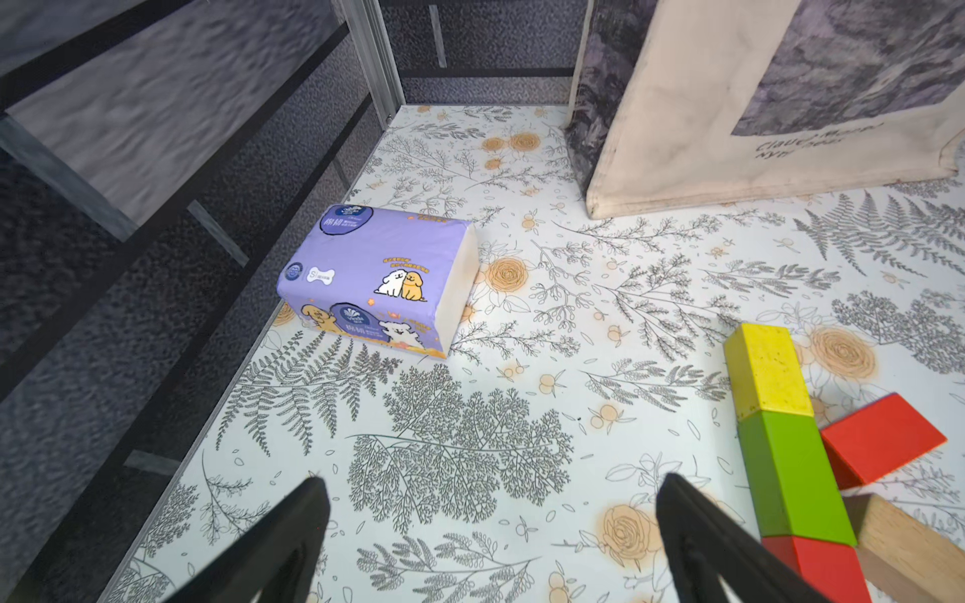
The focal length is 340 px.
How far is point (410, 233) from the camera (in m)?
0.269
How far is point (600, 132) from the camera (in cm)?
35.7
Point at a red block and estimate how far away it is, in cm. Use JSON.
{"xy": [876, 440], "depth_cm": 19.1}
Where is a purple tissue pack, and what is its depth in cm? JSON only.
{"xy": [377, 279], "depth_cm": 24.7}
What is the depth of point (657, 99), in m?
0.266
